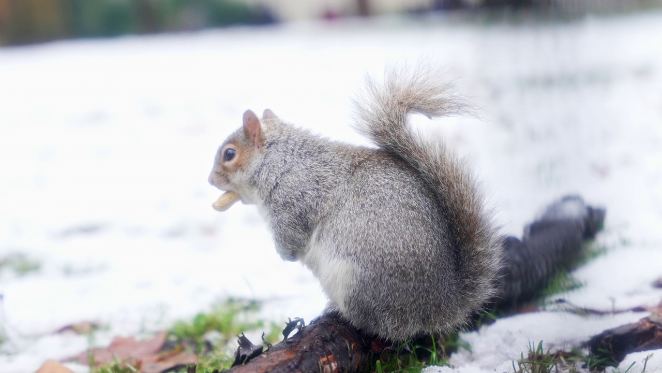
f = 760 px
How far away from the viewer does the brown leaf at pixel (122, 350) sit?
approx. 57 centimeters

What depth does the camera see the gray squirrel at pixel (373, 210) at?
approx. 48 centimeters

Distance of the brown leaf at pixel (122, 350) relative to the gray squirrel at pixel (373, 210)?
approx. 23 centimeters

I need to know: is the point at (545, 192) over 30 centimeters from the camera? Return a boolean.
true

